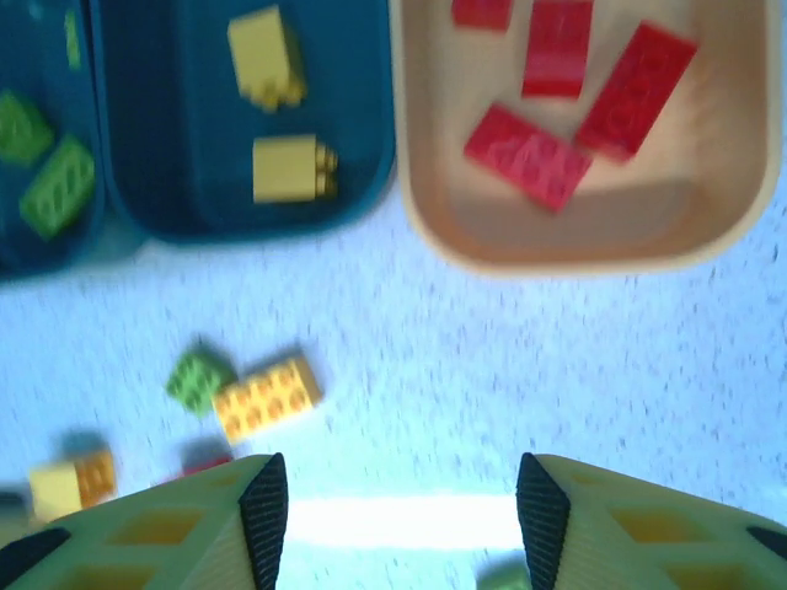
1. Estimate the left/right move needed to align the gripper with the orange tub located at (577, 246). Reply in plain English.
Roughly 10.2 cm to the right.
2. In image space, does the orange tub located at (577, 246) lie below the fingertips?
No.
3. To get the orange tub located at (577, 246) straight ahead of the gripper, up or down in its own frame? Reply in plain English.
It's down in the gripper's frame.
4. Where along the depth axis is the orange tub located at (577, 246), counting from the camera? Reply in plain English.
27.6 cm from the camera.
